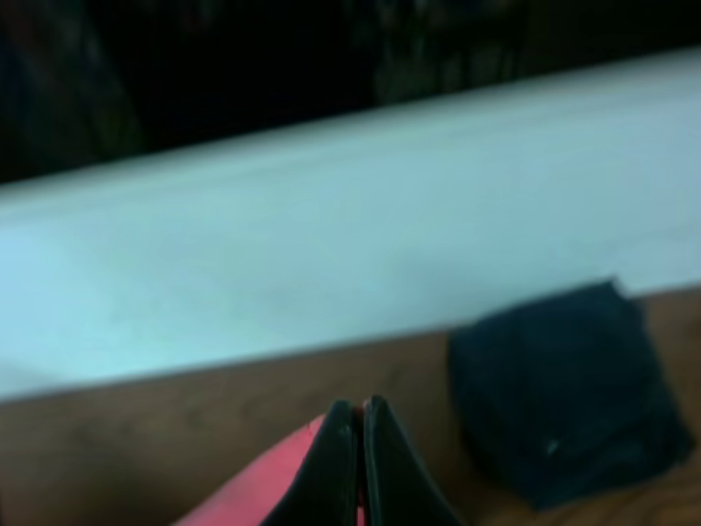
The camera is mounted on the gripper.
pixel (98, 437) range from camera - 31 inches
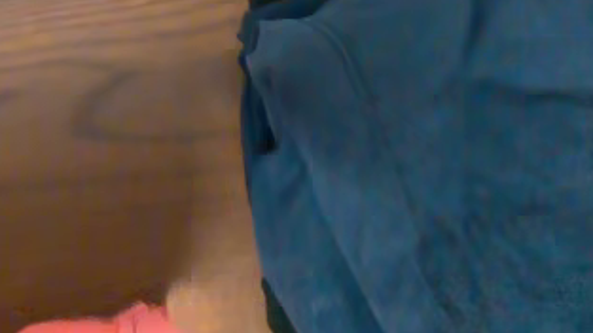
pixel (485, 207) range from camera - 11 inches
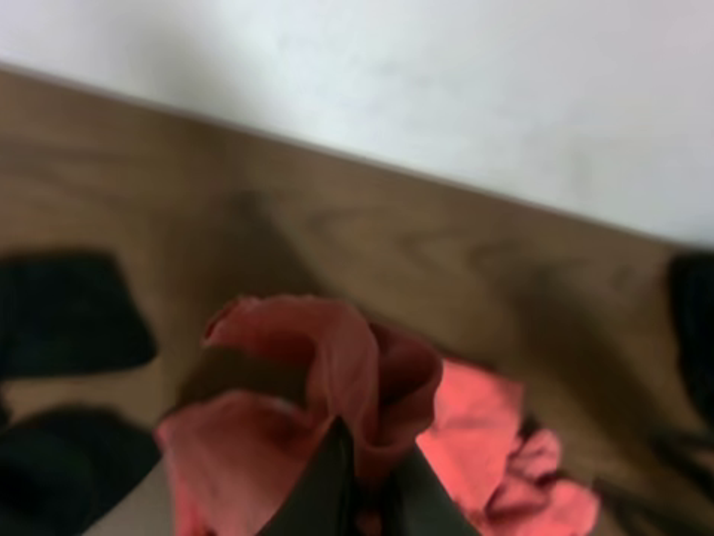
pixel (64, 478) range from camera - 14 inches
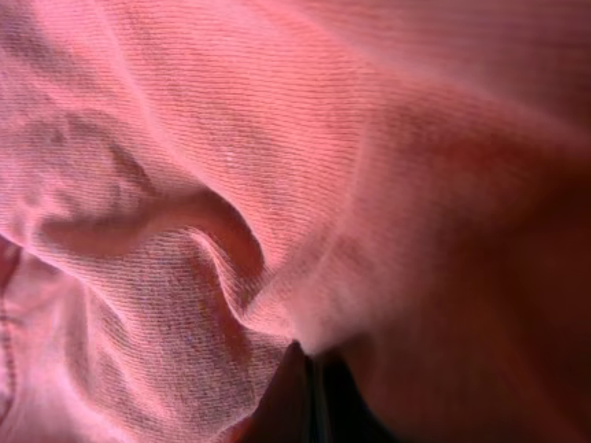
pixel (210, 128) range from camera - 4 inches
